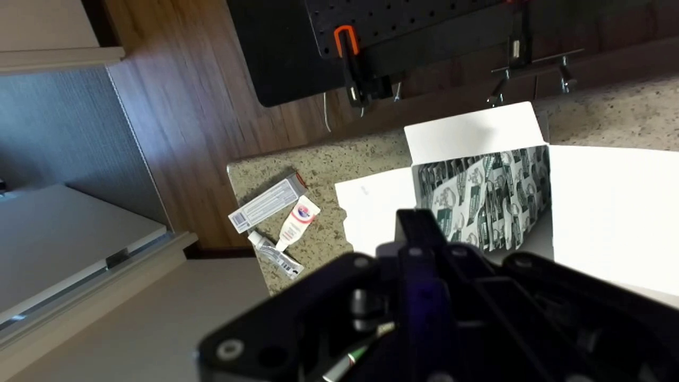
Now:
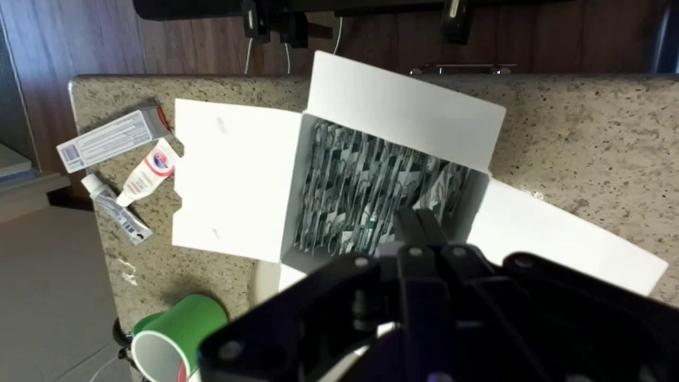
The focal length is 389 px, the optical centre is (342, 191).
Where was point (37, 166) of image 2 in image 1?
[171, 229]
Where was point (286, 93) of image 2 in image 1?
[393, 143]
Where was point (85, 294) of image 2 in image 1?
hidden
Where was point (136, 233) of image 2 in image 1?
[291, 270]
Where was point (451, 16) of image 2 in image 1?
[515, 56]
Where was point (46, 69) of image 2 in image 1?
[166, 148]
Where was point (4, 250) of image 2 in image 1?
[166, 301]
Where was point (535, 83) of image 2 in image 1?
[600, 95]
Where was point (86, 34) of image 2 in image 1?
[191, 114]
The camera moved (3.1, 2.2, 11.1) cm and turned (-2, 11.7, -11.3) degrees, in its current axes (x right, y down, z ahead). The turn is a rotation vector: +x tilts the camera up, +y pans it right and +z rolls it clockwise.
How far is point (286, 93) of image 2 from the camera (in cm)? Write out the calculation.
In image 1: (393, 143)
Lens distortion: small
Without the rotation = (393, 143) rotated by (2, -11.7, 11.3) degrees = (324, 133)
Shift in y = 133 - 93 = 40 px
Pixels from centre = 133 - 191 = -58 px
Depth = (focal length * move down - pixels from centre * move ahead) / shift = (389 * 2.2 - (-58) * 11.1) / 40 = (855.8 - (-643.8)) / 40 = 1499.6 / 40 = 37.5 cm
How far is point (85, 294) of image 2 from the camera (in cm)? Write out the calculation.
In image 1: hidden, so can't triangulate
Estimated depth ≈ 97.9 cm
